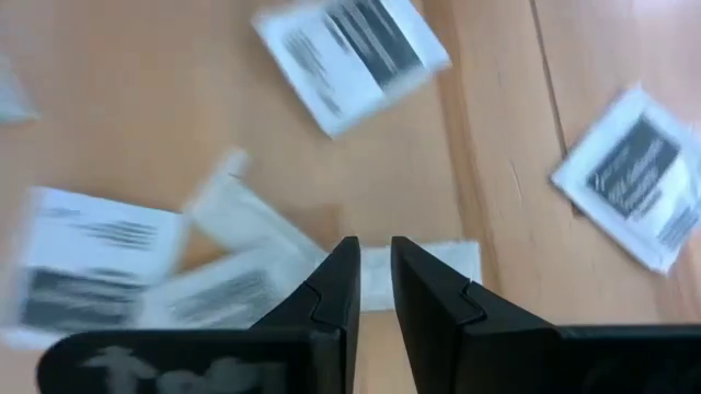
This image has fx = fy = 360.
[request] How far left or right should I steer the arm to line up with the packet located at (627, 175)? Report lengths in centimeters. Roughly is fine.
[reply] About 10 centimeters right.
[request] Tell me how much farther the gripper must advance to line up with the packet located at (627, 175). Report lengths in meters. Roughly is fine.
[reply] Around 0.03 meters to go.
